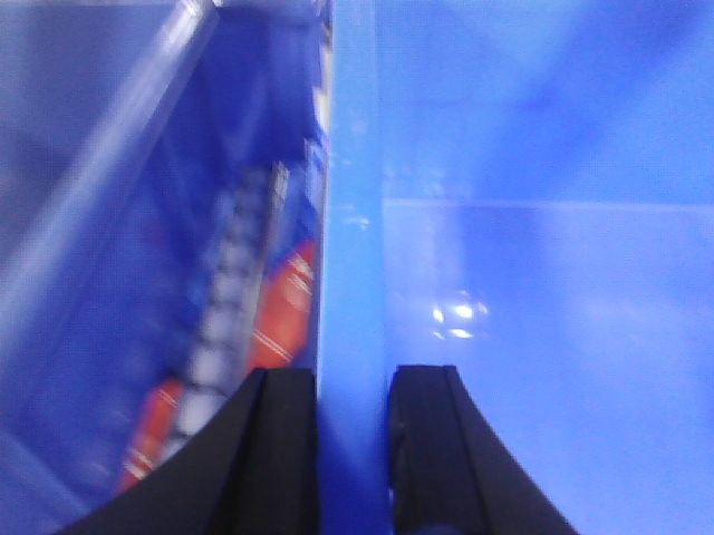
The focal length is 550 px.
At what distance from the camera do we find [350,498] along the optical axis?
0.354ft

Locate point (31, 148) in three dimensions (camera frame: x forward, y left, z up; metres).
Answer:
(0.543, 0.305, 0.092)

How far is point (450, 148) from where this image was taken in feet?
1.024

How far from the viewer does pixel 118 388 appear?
1.065 feet

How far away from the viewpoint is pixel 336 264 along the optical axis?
0.402 ft

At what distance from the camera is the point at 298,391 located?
10.8cm

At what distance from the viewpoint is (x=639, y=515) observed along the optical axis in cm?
25.0

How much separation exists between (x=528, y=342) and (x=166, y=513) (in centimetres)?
26.0

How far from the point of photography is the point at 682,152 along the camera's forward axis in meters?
0.316

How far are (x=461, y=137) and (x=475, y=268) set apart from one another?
0.078m

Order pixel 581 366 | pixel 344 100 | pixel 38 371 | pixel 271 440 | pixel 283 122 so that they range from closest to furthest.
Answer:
pixel 271 440 → pixel 344 100 → pixel 38 371 → pixel 581 366 → pixel 283 122

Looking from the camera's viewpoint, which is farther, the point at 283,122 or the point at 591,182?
the point at 283,122

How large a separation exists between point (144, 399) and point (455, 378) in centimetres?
31.4

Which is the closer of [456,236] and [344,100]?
[344,100]

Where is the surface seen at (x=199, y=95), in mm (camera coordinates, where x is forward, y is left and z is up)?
(434, 114, 116)

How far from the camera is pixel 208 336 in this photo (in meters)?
0.440

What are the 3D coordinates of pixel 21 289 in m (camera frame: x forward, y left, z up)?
(0.225, 0.130, -0.019)

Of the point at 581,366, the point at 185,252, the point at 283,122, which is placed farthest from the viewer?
the point at 283,122

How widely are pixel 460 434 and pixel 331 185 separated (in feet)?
0.262

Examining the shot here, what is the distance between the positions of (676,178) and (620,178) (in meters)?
0.037

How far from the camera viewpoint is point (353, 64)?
19.9cm

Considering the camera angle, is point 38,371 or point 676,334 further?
point 676,334

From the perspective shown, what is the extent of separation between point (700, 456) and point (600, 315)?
0.278ft
